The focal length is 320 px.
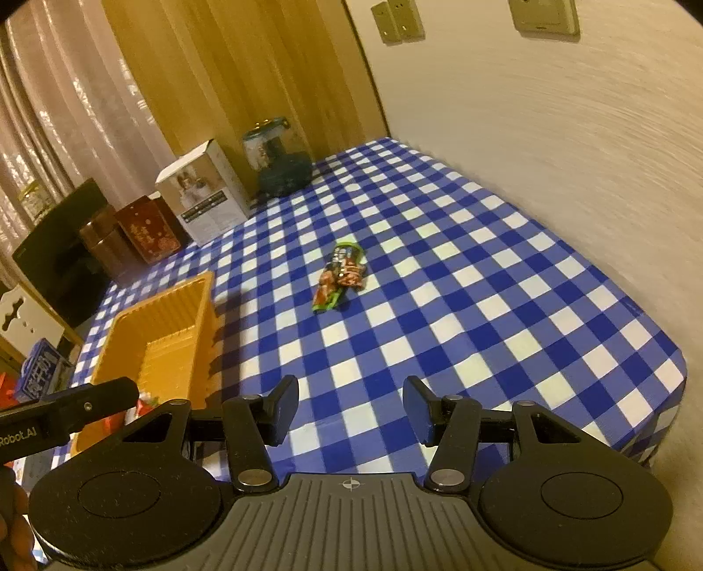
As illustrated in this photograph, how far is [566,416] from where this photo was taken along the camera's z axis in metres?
0.214

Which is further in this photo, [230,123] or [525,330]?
[230,123]

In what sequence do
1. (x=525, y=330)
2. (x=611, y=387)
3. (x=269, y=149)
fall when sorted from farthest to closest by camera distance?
(x=269, y=149)
(x=525, y=330)
(x=611, y=387)

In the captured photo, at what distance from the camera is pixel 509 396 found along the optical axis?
0.247 m

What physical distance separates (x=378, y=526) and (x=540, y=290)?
33.5cm

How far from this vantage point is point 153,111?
1.840 ft

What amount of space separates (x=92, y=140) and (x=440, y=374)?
1.845 meters

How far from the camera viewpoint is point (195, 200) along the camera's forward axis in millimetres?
609

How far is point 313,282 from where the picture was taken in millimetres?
446

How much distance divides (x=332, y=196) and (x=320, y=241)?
153mm

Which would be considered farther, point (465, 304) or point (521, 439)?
point (465, 304)

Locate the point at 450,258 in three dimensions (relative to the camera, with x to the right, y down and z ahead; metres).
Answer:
(0.124, -0.057, 0.390)

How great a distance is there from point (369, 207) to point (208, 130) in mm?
450

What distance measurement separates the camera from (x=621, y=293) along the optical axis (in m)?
0.261

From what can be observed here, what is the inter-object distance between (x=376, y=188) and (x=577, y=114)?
40.1 cm

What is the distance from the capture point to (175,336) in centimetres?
47.4

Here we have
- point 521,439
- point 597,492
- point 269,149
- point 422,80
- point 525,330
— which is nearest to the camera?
point 597,492

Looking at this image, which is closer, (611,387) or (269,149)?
(611,387)

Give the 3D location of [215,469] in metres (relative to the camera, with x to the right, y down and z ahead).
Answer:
(-0.137, 0.168, 0.284)

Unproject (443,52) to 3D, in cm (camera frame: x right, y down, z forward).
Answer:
(13.8, -37.4, 36.6)

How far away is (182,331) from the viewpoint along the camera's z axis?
0.478m

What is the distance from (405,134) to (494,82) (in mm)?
395

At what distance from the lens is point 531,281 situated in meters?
0.321
